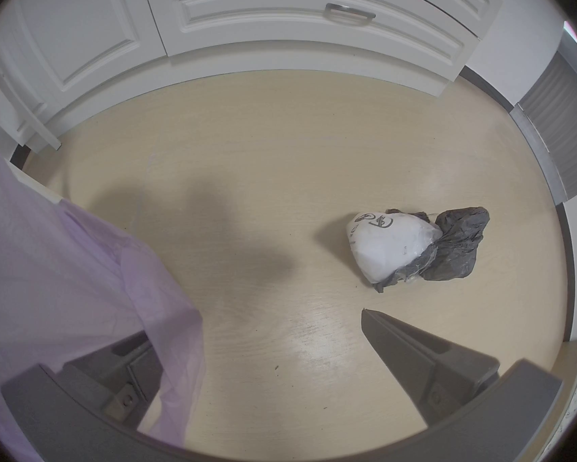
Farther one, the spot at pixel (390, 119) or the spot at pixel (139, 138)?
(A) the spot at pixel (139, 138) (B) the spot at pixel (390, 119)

B

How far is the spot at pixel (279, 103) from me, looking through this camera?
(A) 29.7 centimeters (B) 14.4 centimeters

A

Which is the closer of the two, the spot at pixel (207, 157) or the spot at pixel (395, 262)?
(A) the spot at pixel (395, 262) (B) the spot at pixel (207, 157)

A

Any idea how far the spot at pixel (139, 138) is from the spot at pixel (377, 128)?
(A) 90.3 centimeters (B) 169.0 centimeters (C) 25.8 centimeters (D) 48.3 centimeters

D

